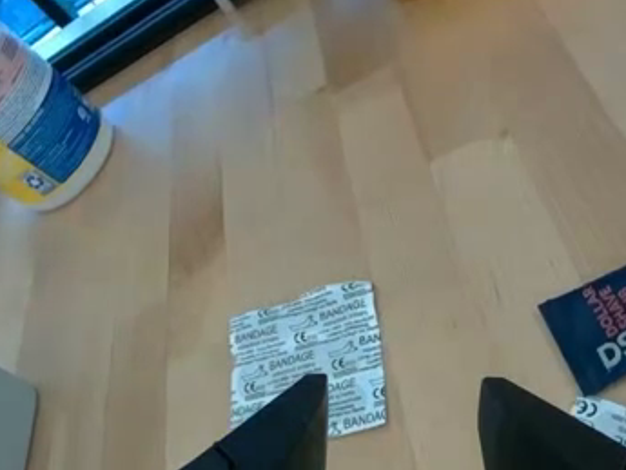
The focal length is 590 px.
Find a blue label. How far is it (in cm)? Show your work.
Location: (55, 140)
Edges: (38, 166), (80, 97)
Size in the image = √((80 − 38)² + (166 − 97)²) = 81 px
Real size ≈ 6.9 cm
Depth = focal length × real size / size in the image = 590 × 6.9 / 81 = 50.3 cm
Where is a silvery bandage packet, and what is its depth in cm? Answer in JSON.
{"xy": [296, 338], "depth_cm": 31.9}
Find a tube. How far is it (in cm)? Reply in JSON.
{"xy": [619, 320], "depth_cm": 23.4}
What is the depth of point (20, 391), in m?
0.386
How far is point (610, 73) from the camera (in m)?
0.306
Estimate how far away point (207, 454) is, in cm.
7.2
